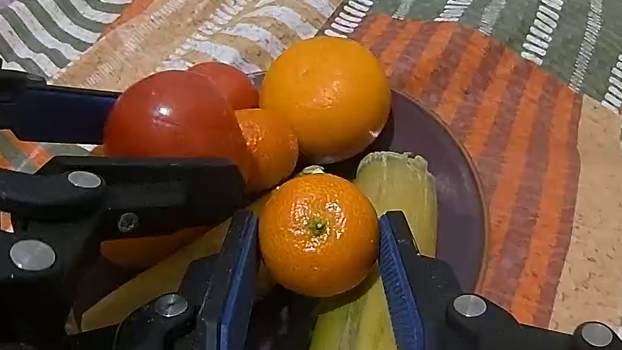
Can you estimate how wide the small orange at <317, 226> actually is?
[A] 49 millimetres
[B] 20 millimetres
[C] 12 millimetres
[D] 31 millimetres
[D]
